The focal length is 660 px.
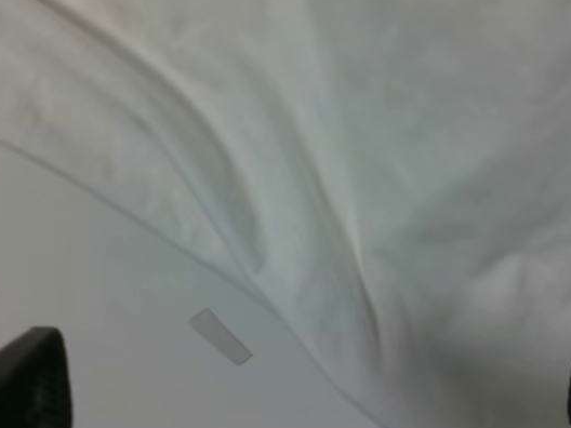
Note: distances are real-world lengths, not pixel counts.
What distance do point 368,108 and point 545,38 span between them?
0.201 feet

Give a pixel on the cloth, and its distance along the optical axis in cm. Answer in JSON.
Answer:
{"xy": [361, 158], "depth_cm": 23.7}

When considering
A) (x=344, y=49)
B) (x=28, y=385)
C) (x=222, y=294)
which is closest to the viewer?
(x=28, y=385)

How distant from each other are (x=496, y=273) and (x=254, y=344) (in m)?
0.104

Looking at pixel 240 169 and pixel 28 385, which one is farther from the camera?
pixel 240 169

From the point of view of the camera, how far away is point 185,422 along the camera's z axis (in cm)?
30.5

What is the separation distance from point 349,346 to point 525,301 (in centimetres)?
7.1

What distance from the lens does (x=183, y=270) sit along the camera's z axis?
0.276 metres

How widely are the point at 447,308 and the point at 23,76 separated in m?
0.185

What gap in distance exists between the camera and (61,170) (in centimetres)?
27.0

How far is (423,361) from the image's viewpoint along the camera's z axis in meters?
0.266

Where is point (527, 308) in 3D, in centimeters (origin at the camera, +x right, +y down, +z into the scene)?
(9.1, 3.5, 24.7)

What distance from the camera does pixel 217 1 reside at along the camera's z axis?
22.9 cm

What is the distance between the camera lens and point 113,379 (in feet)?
1.002

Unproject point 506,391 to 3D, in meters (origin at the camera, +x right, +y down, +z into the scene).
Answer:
(0.088, 0.070, 0.262)

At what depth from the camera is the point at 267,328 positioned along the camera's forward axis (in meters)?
0.276

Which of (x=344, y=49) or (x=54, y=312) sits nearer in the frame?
(x=344, y=49)

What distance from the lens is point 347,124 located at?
0.766 feet
